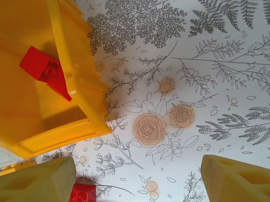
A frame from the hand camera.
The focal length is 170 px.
<question>So is the orange bin located at (67,84) left of the fingers, or right of them?</question>
<answer>Hmm, left.</answer>
<question>So is the red lego located at (82,193) left of the fingers, or right of them?</question>
<answer>Hmm, left.</answer>
<question>How far is the red lego located at (82,193) from me, looking through this camera?</question>
<answer>It's about 19.0 centimeters away.</answer>
